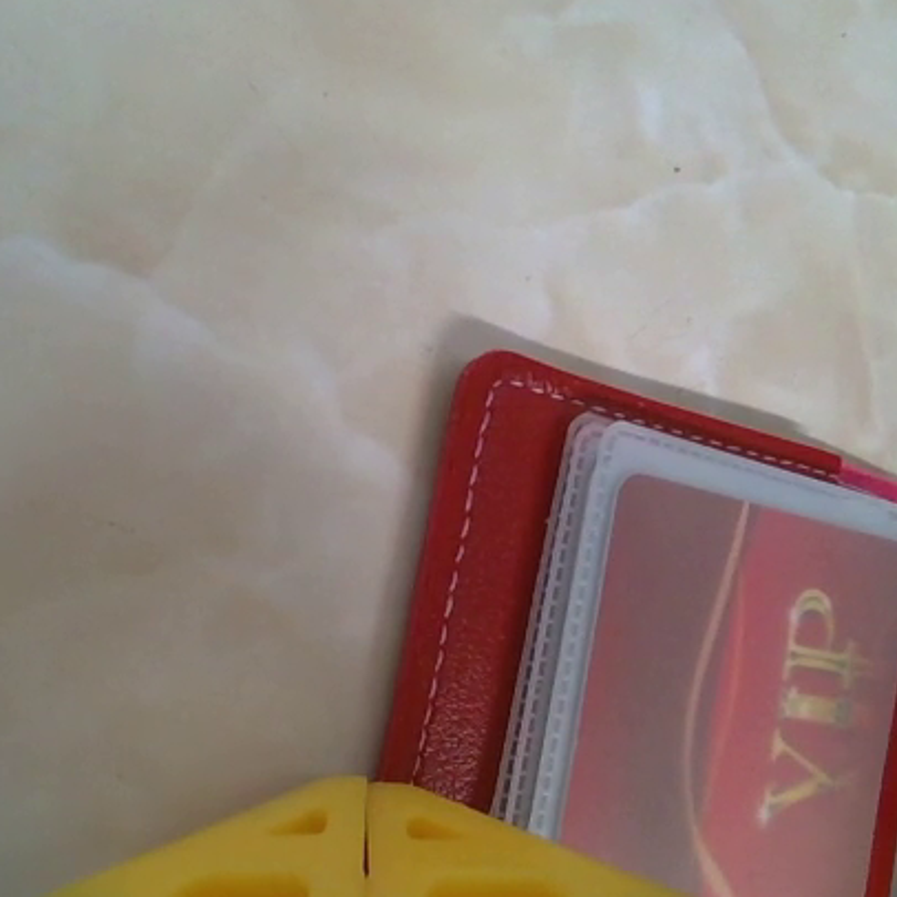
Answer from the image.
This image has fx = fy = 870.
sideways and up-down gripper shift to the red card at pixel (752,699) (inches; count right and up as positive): (+1.9, +0.1)
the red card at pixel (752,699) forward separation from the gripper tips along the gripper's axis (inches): 0.7
